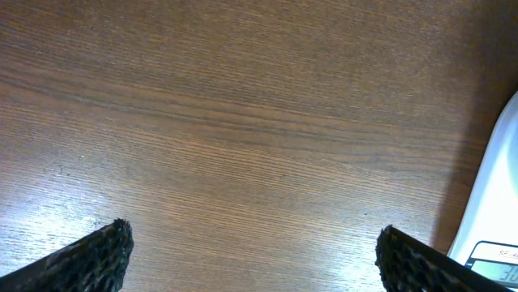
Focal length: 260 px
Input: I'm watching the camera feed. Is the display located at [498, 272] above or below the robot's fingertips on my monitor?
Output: Below
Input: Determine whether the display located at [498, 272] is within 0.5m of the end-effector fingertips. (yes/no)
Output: Yes
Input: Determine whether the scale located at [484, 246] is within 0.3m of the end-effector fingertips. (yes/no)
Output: Yes
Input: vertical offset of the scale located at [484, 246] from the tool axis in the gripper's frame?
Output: 0.095m down
